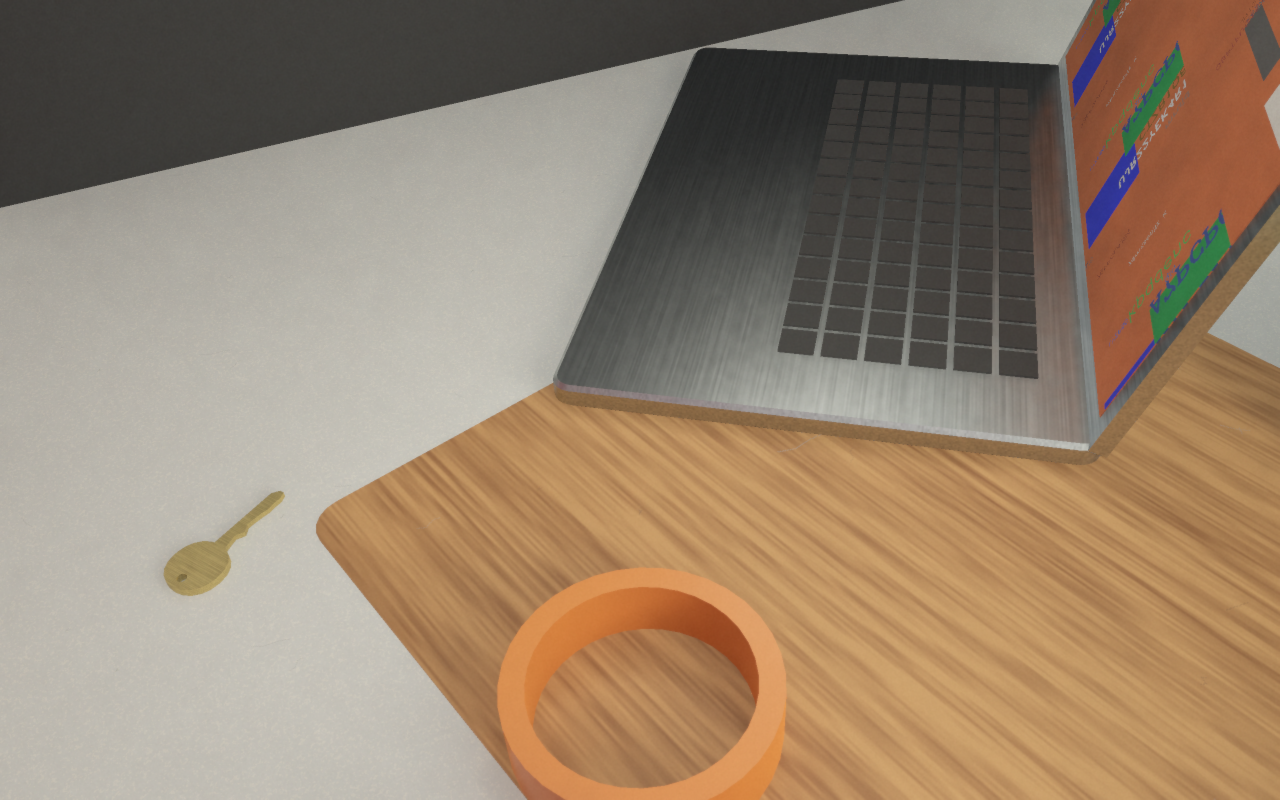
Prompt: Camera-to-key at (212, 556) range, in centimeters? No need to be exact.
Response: 44 cm

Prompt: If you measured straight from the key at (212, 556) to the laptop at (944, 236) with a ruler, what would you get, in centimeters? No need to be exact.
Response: 37 cm

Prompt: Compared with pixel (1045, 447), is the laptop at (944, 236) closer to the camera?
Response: no

